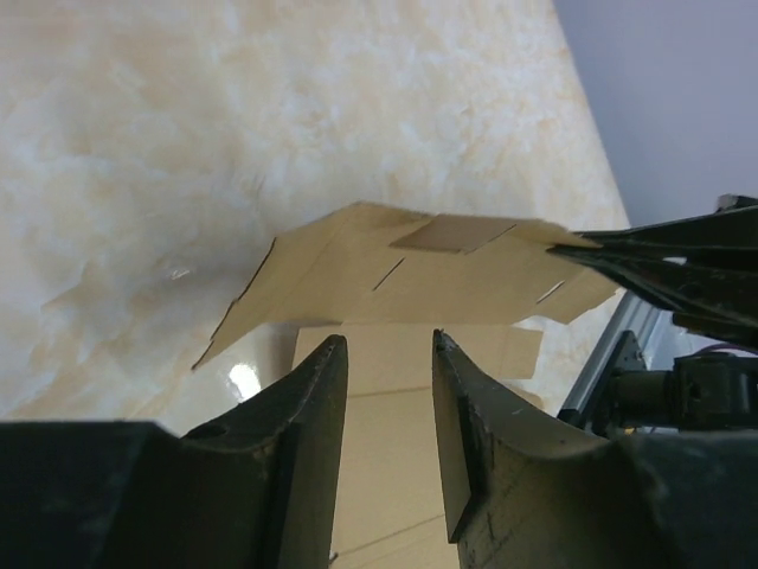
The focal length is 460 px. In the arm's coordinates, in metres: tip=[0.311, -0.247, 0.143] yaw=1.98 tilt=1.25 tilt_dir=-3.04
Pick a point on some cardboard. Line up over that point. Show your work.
Cardboard: at (391, 355)
Spot straight below the gripper: (227, 368)
Gap right in the image ~ 0.111 m
Gap up in the image ~ 0.015 m
Image right, in the arm's axes = (cos(yaw), sin(yaw)) = (cos(1.98), sin(1.98)) = (-0.398, 0.917)
Image up, in the arm's axes = (-sin(yaw), cos(yaw)) = (-0.917, -0.398)
Move = gap right * image right + gap up * image up = 0.111 * (-0.398, 0.917) + 0.015 * (-0.917, -0.398) = (-0.058, 0.096) m
Goal = tip + move = (0.311, -0.247) + (-0.058, 0.096) = (0.253, -0.151) m
Distance to move = sqrt((-0.058)**2 + 0.096**2) = 0.112 m
Lined up already (within 0.02 m)? 0.112 >= 0.02, so no
